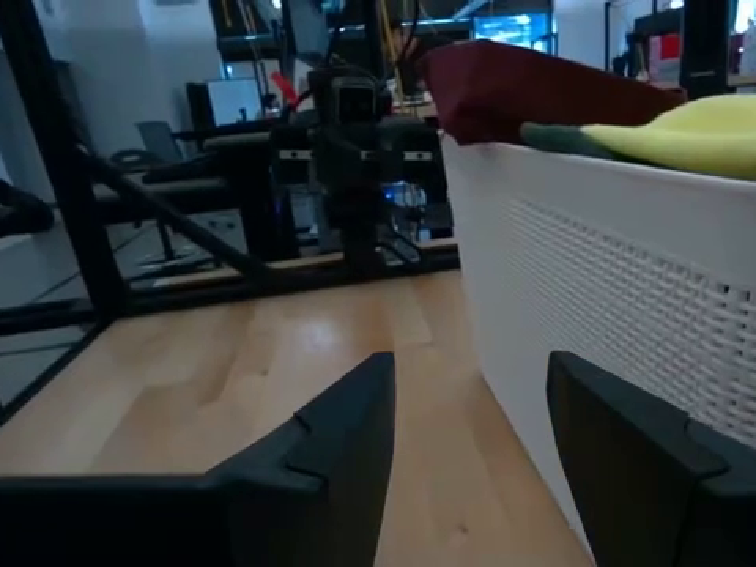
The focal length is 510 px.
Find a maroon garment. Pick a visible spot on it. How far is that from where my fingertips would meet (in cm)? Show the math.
Where the fingertips would meet: pixel (474, 374), depth ~ 10.9 cm
Maroon garment: pixel (501, 85), depth ~ 24.5 cm
Forward = object depth - fingertip depth = 24.5 - 10.9 = 13.6 cm
Right of the fingertips ~ 2.7 cm
Down from the fingertips ~ -11.5 cm
Distance = sqrt(forward**2 + right**2 + down**2) = sqrt(13.6**2 + 2.7**2 + (-11.5)**2) = 18.0 cm
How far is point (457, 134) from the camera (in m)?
0.27
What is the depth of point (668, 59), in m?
2.49
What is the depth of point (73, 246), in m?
0.68
